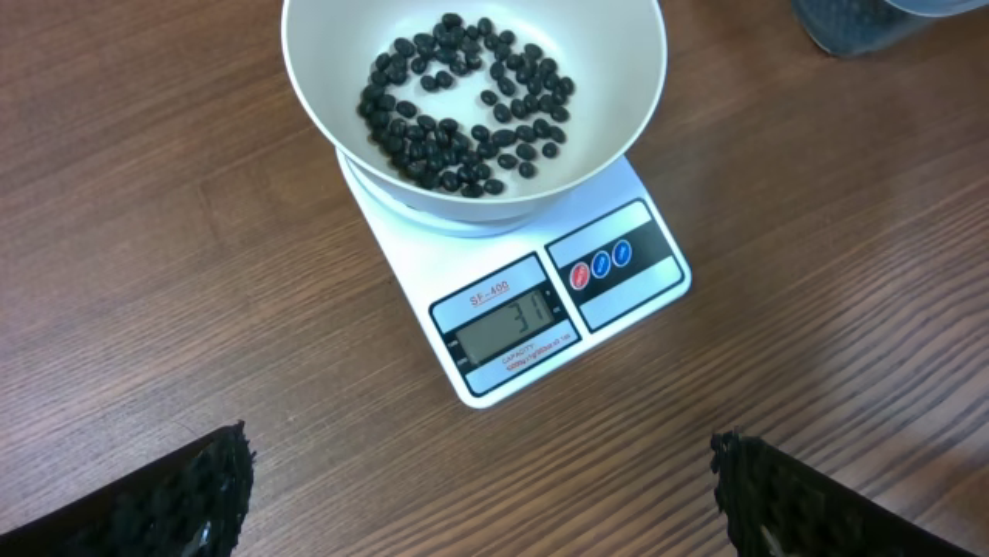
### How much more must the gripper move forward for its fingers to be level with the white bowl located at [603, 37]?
roughly 22.2 centimeters

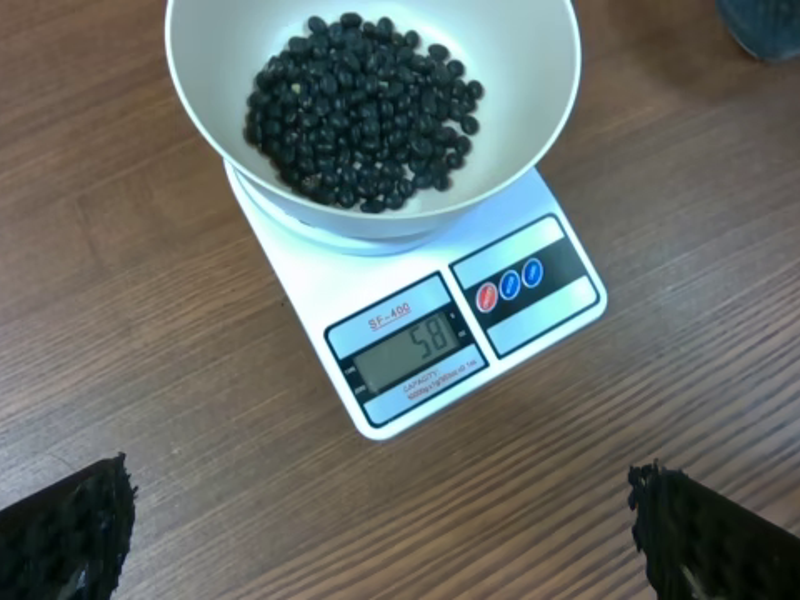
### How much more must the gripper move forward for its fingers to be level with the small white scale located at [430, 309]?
roughly 17.5 centimeters

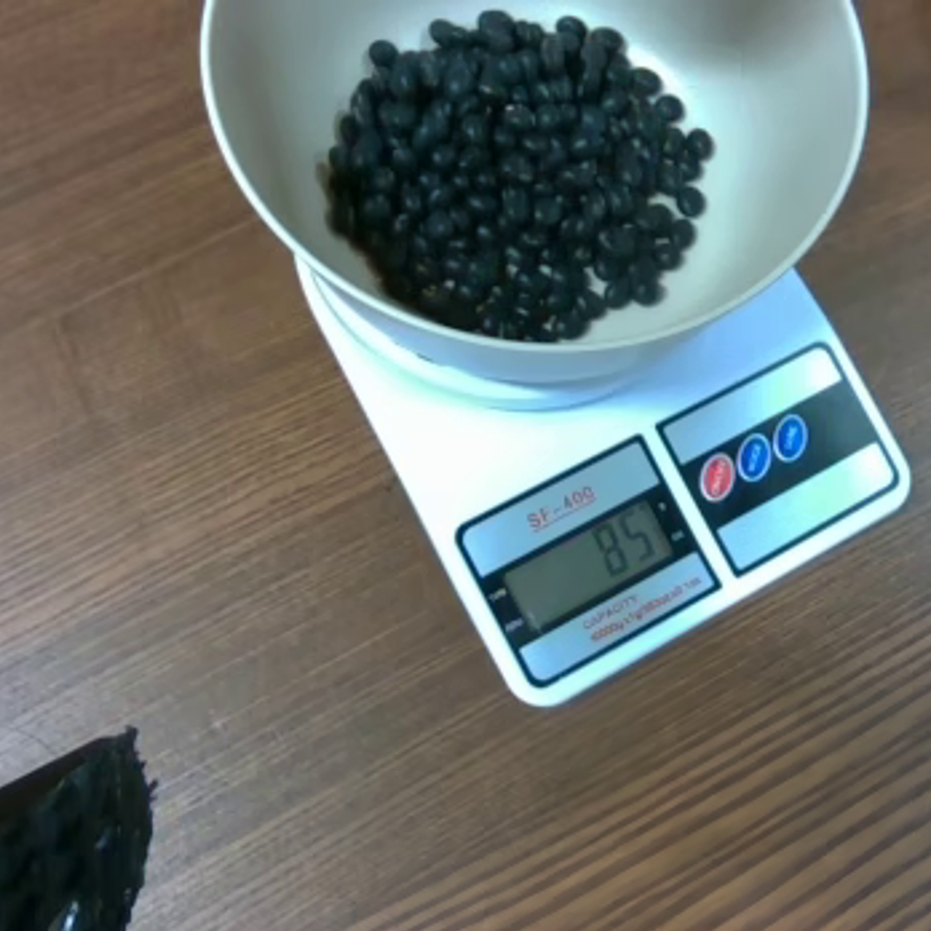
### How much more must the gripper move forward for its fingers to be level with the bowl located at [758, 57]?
roughly 22.3 centimeters

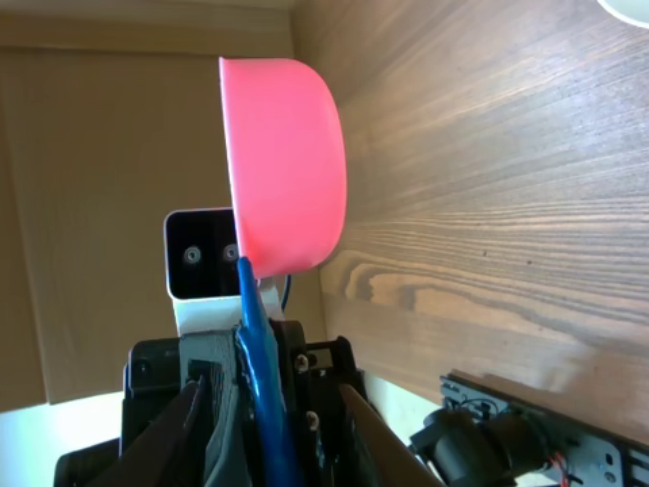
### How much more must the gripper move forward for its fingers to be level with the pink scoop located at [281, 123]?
roughly 6.3 centimeters

